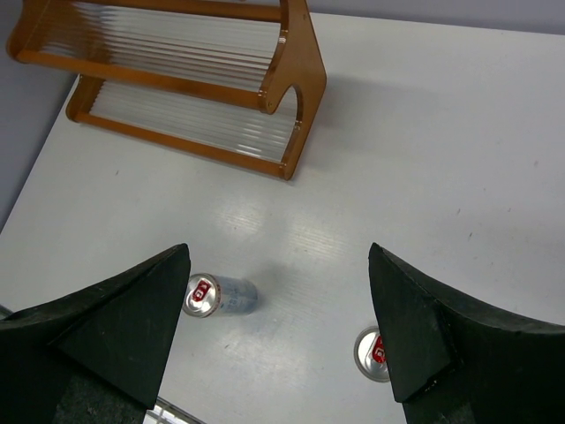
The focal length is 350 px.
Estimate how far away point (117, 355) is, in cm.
9.0
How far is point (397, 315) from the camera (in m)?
0.106
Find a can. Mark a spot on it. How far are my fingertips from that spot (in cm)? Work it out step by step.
Where the fingertips would meet: pixel (276, 253), depth ≈ 14.9 cm
Can: pixel (210, 295), depth ≈ 40.4 cm
Ahead = object depth − fingertip depth = 40.4 − 14.9 = 25.5 cm
Right of the fingertips ≈ -8.7 cm
Down from the fingertips ≈ 8.1 cm
Total distance = √(ahead² + right² + down²) = √(25.5² + (-8.7)² + 8.1²) = 28.1 cm
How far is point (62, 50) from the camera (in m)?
0.630
